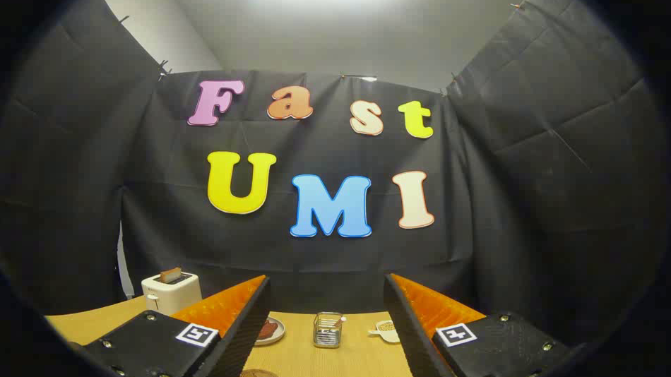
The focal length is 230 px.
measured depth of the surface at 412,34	188.3 centimetres
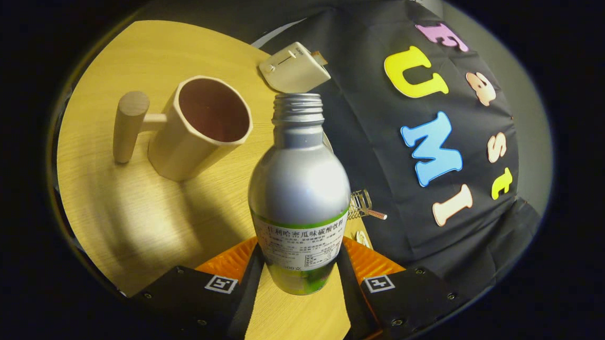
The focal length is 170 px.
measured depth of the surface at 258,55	52.5 centimetres
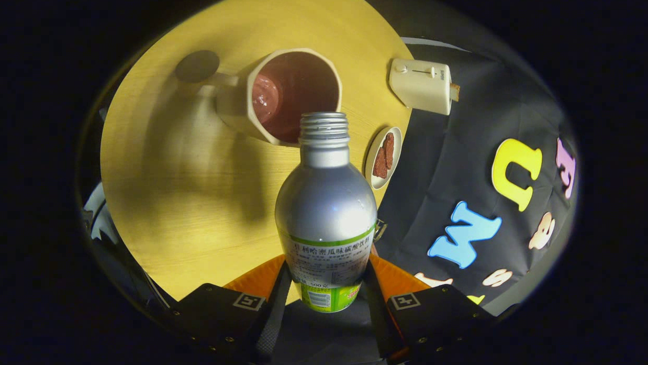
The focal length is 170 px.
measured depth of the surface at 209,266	22.9 centimetres
